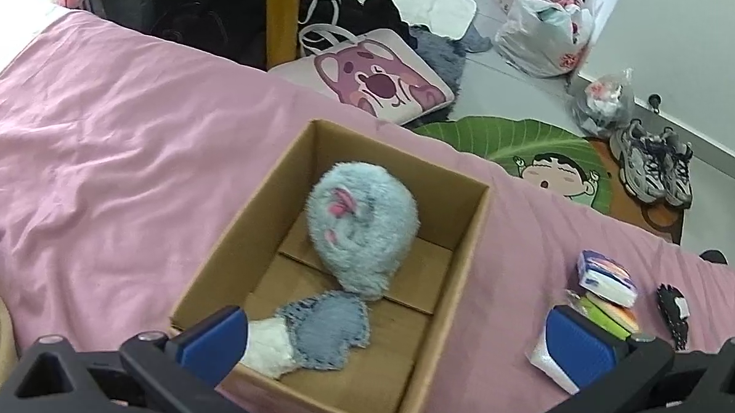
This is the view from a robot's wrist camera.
[request] Across, is the grey plush toy at 363,221 bigger than 6 cm? Reply YES or NO.
[reply] YES.
[request] closest to cam between the leaf-shaped cartoon rug at 544,154 and the cardboard box at 264,263?
[reply] The cardboard box.
[request] For this image, determine the depth of the grey plush toy at 363,221.
[reply] About 34.0 cm.
[request] The cardboard box at 264,263 and the leaf-shaped cartoon rug at 544,154: distance?
[reply] About 96.5 cm.
